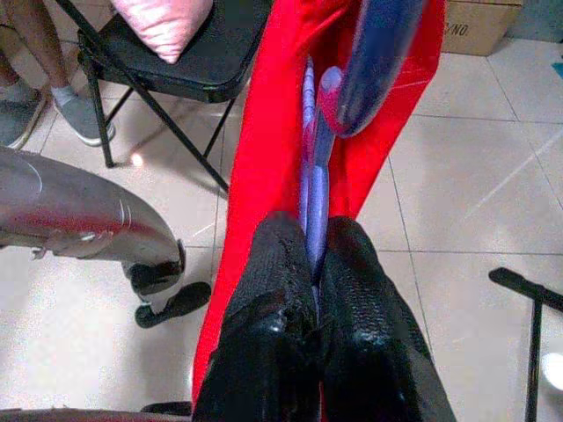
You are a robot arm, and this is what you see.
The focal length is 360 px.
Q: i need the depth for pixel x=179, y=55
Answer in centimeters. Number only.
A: 80.2
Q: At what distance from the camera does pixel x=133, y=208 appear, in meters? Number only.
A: 0.457
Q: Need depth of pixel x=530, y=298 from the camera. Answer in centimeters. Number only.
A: 94.1
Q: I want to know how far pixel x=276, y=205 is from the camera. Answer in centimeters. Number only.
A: 11.4
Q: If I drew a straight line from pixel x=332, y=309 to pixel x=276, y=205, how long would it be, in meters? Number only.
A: 0.055
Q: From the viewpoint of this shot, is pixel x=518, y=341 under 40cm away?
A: No
